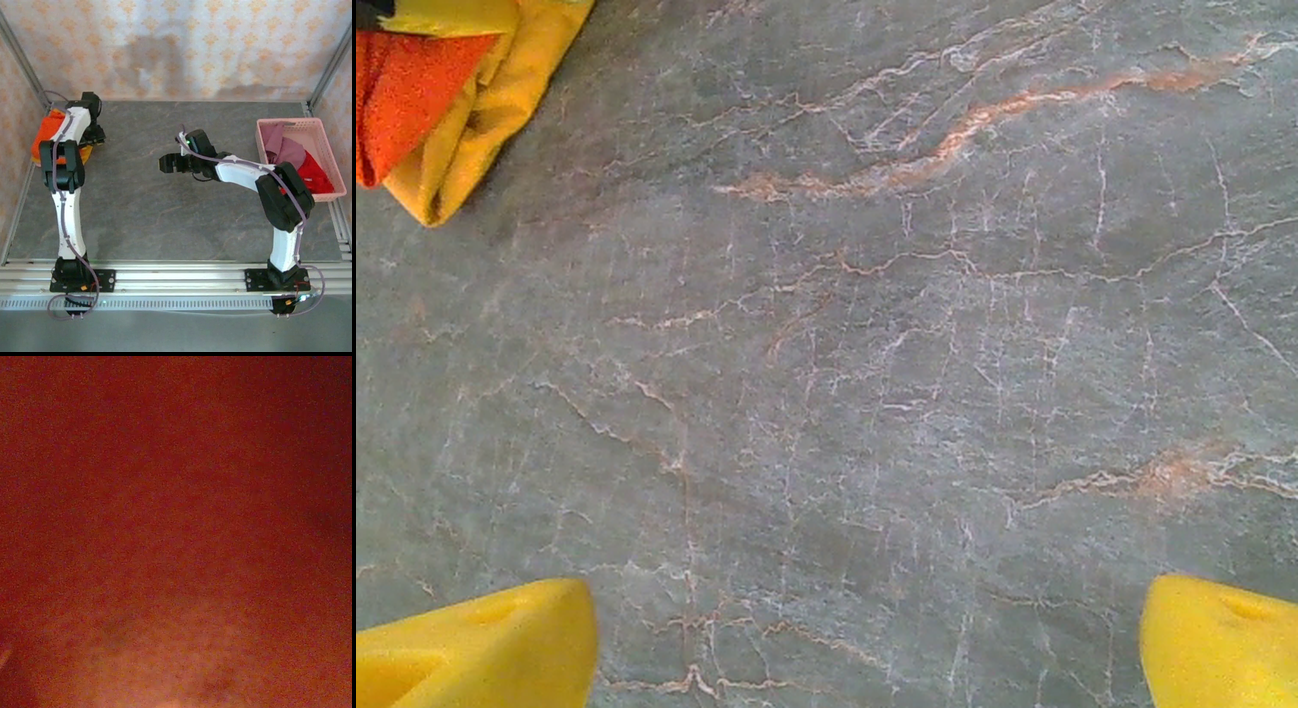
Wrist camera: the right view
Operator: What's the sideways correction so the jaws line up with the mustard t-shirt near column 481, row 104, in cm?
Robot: 19.6 centimeters left, roughly.
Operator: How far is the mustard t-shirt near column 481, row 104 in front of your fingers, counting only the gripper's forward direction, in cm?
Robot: Estimated 29.2 centimeters.
